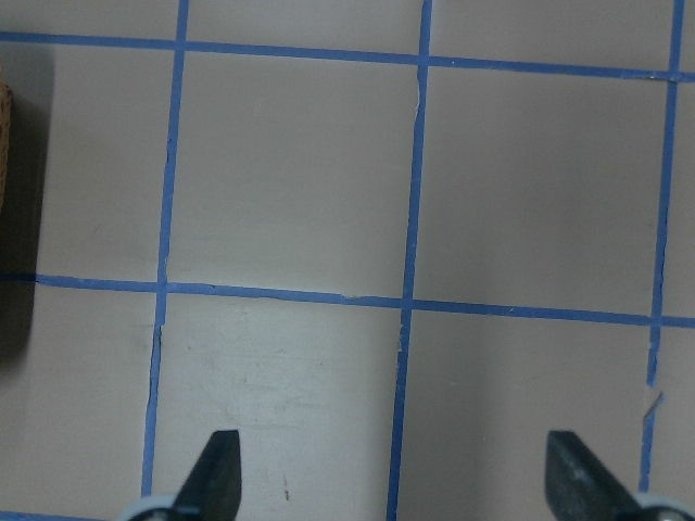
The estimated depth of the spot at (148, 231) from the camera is 48.3 centimeters.
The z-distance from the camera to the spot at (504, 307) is 48.0 centimeters.
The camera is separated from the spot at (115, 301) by 48.3 centimeters.
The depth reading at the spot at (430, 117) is 48.2 centimeters.
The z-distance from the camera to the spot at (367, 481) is 48.0 centimeters.
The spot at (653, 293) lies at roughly 48.1 centimeters from the camera.
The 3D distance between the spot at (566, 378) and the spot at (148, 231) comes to 42.5 centimeters.
